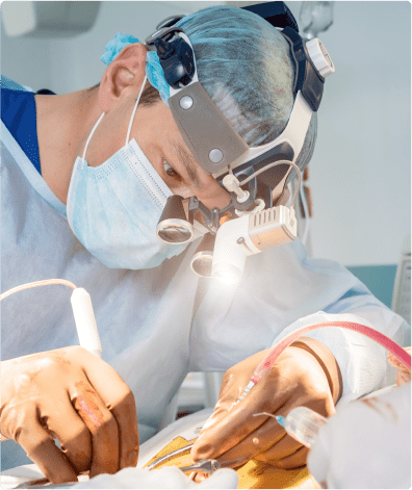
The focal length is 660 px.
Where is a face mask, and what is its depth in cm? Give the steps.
Position in the image: (119, 207)
Edge pixels: (100, 118), (133, 267)
Size in the image = √((133 − 100)² + (267 − 118)²) = 153 px
Real size ≈ 18.3 cm
Depth = focal length × real size ÷ size in the image = 660 × 18.3 ÷ 153 = 78.9 cm
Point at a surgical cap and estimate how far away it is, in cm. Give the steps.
Position in the image: (247, 72)
Edge pixels: (207, 9), (305, 165)
Size in the image = √((305 − 207)² + (165 − 9)²) = 184 px
Real size ≈ 20.0 cm
Depth = focal length × real size ÷ size in the image = 660 × 20.0 ÷ 184 = 71.7 cm
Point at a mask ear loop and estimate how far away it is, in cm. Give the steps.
Position in the image: (134, 111)
Edge pixels: (126, 146), (145, 75)
Size in the image = √((145 − 126)² + (146 − 75)²) = 73 px
Real size ≈ 8.5 cm
Depth = focal length × real size ÷ size in the image = 660 × 8.5 ÷ 73 = 76.8 cm
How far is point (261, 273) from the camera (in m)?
0.918
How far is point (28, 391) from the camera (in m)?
0.641
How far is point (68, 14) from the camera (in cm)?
111.8
